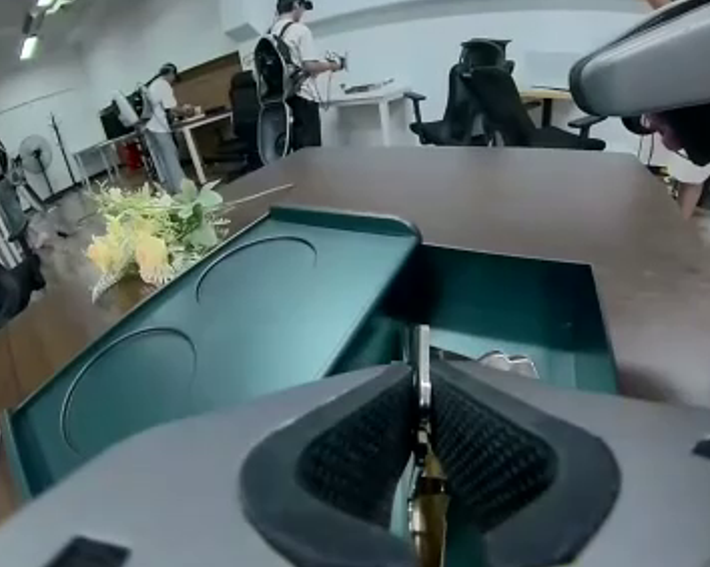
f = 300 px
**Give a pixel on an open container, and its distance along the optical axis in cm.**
(540, 303), 18 cm

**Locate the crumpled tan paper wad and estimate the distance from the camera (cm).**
I can't answer that: there isn't a crumpled tan paper wad in the photo.

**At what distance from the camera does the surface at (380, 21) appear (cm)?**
187 cm

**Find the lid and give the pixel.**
(227, 333)

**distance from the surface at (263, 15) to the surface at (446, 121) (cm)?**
215 cm

